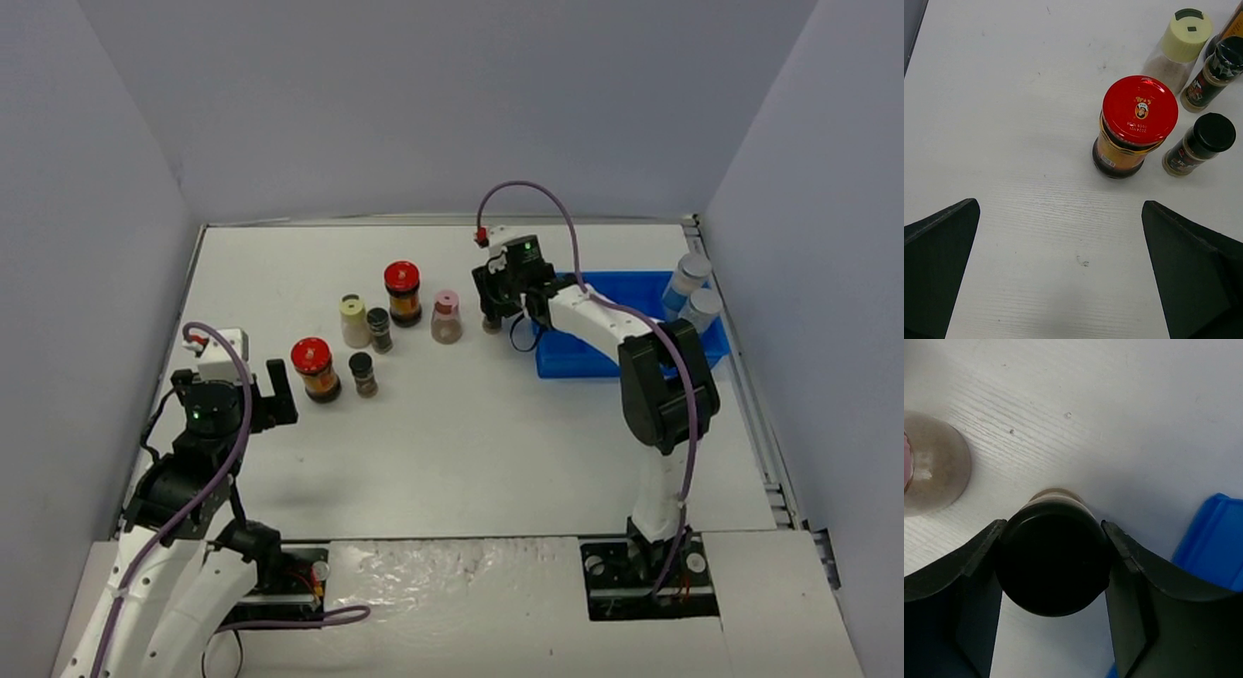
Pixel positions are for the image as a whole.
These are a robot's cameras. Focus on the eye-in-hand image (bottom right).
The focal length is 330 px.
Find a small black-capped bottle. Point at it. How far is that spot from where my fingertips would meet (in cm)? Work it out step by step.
Where the fingertips would meet: at (1053, 526), depth ≈ 14.9 cm
Small black-capped bottle: at (1053, 569), depth ≈ 11.5 cm
Forward = object depth − fingertip depth = 11.5 − 14.9 = -3.4 cm
Right of the fingertips ≈ 0.0 cm
Down from the fingertips ≈ 1.0 cm
Straight-line distance = √(forward² + right² + down²) = √((-3.4)² + 0.0² + 1.0²) = 3.5 cm
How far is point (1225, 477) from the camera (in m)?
0.215
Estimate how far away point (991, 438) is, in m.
0.216
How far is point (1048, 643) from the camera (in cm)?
21.9
